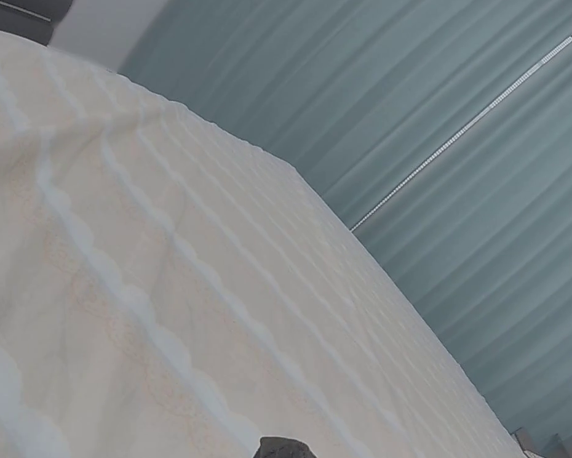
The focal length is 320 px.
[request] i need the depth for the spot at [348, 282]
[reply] 510 mm.
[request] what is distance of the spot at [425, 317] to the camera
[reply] 1271 mm.
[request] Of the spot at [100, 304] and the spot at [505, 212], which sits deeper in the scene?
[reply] The spot at [505, 212].
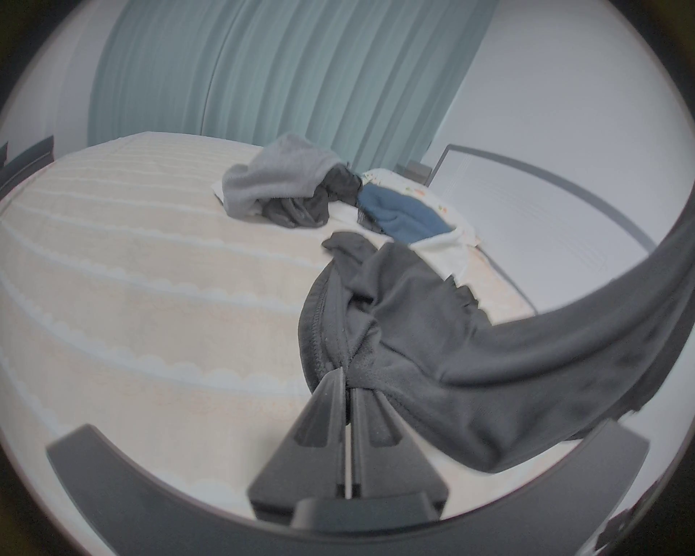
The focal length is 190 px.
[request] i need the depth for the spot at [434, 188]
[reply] 1081 mm.
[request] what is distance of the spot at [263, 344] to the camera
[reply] 143 mm.
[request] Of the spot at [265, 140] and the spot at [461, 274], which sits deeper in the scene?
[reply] The spot at [265, 140].
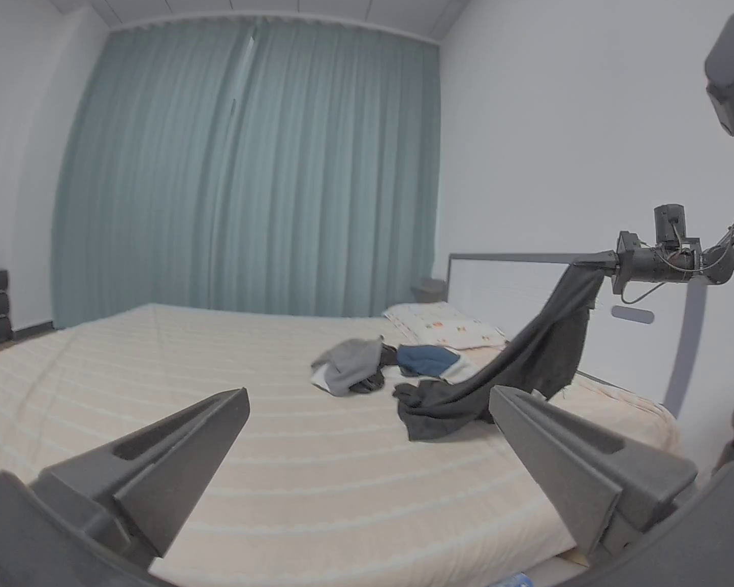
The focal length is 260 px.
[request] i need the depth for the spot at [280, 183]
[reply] 1738 mm.
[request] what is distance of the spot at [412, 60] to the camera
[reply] 1795 mm.
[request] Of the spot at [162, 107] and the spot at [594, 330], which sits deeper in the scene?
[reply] The spot at [162, 107].
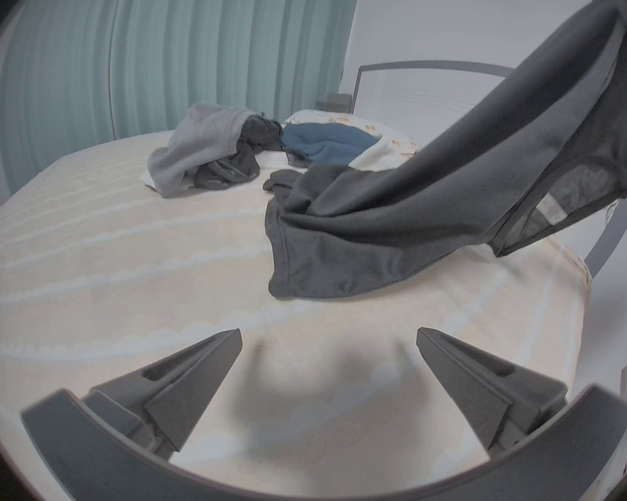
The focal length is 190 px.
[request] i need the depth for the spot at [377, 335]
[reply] 136 mm.
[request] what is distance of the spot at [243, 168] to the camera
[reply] 308 mm.
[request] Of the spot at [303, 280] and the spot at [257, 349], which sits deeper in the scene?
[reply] The spot at [303, 280].
